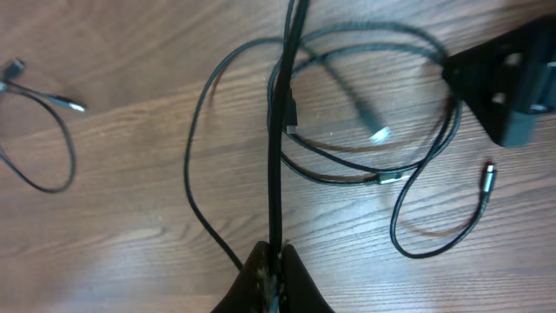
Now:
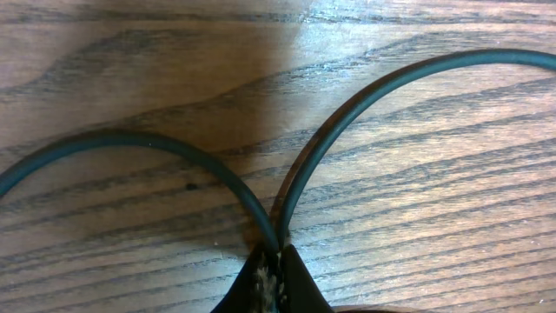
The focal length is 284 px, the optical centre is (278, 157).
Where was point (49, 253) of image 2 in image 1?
[208, 13]
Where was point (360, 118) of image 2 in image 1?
out of view
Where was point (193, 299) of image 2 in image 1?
[256, 26]
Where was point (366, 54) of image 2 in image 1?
out of view
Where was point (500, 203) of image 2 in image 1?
out of view
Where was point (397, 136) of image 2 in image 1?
out of view
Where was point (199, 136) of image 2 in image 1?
out of view
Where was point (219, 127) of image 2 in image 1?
out of view
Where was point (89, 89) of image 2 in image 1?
out of view
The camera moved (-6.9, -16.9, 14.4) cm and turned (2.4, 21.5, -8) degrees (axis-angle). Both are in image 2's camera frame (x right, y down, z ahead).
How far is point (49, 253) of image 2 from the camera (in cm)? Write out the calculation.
Same point in image 1: (208, 13)
Lens distortion: small
Corrected for the turn = (208, 13) rotated by (-2.4, -21.5, 8) degrees = (106, -13)
Parallax in y = -13 - 253 = -266 px
Pixels from centre = -13 - 157 = -170 px
Depth = (focal length * move down - pixels from centre * move ahead) / parallax = (284 * (-16.9) - (-170) * 14.4) / (-266) = (-4799.6 - (-2448)) / (-266) = -2351.6 / (-266) = 8.8 cm
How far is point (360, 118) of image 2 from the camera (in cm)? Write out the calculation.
Same point in image 1: out of view, so can't triangulate
Depth by eye ≈ 8.4 cm
